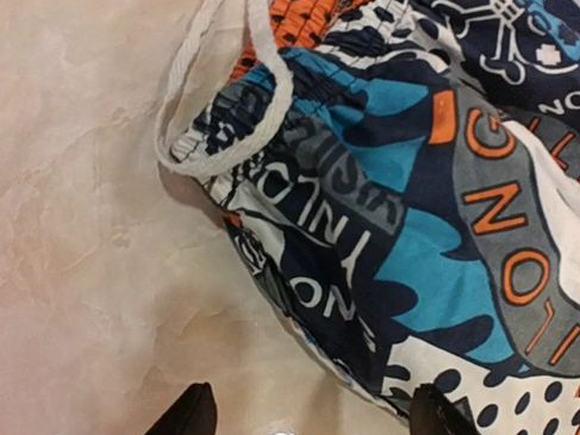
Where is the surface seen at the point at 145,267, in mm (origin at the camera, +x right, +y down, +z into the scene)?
(-58, 20, 157)

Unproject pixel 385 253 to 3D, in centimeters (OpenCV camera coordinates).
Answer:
(2.7, 1.0, 11.3)

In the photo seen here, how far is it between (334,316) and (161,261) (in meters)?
0.07

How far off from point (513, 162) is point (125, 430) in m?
0.18

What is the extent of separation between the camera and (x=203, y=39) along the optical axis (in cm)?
16.6

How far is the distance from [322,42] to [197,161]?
7.9cm

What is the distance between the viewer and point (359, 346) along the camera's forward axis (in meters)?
0.14

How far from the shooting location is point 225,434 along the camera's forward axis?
0.16m

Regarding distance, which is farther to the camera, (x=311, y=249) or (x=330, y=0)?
(x=330, y=0)

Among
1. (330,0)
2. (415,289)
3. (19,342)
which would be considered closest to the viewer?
(415,289)

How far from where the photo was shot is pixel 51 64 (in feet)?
0.51

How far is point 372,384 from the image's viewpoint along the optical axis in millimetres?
137

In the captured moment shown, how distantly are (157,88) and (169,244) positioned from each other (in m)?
0.07

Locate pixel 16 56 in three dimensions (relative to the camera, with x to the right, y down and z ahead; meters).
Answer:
(-0.131, -0.073, 0.152)

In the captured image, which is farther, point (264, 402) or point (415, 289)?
point (264, 402)

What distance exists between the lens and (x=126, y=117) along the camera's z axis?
0.521 ft

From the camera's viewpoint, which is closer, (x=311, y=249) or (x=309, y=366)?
(x=311, y=249)

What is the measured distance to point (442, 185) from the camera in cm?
11.7

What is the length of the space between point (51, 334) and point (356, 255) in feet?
0.43

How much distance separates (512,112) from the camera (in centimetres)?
16.9

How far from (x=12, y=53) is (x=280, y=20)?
0.425ft

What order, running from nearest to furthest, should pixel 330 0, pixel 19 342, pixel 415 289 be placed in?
1. pixel 415 289
2. pixel 19 342
3. pixel 330 0

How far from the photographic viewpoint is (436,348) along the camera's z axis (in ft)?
0.39
